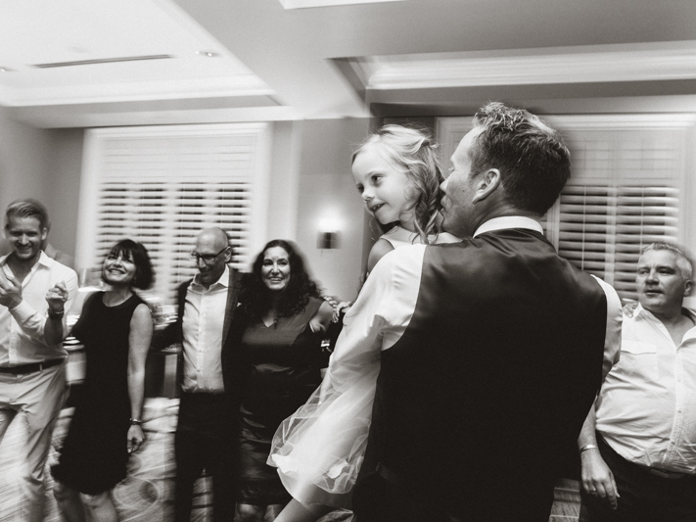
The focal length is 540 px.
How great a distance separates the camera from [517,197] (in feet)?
3.32

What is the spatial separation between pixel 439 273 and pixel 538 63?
479cm

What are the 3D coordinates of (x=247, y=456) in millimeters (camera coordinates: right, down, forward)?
(-484, 940, 2608)

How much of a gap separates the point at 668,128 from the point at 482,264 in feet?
18.3

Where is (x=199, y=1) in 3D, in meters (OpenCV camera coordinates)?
(-0.98, -1.71, 3.58)

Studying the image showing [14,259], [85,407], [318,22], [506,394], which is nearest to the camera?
[506,394]

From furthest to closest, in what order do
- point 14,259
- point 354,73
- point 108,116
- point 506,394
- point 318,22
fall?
point 108,116 > point 354,73 > point 318,22 > point 14,259 > point 506,394

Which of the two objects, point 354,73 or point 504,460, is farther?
point 354,73

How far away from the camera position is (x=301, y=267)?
2987 mm

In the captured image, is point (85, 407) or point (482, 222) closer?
point (482, 222)

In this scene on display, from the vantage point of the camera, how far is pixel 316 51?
427cm

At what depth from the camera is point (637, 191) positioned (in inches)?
217

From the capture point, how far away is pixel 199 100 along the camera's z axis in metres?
6.07

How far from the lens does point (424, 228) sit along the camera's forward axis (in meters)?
1.56

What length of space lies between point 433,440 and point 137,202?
693 centimetres

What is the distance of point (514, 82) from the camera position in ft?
16.8

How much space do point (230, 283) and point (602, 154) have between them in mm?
4385

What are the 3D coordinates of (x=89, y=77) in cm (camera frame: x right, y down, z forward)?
(-290, -205, 611)

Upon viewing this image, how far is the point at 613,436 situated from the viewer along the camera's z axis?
7.68 feet

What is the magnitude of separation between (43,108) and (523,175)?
7021mm

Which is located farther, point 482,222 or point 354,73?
point 354,73

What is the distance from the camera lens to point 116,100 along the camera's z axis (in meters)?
6.36

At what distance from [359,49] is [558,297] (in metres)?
3.72
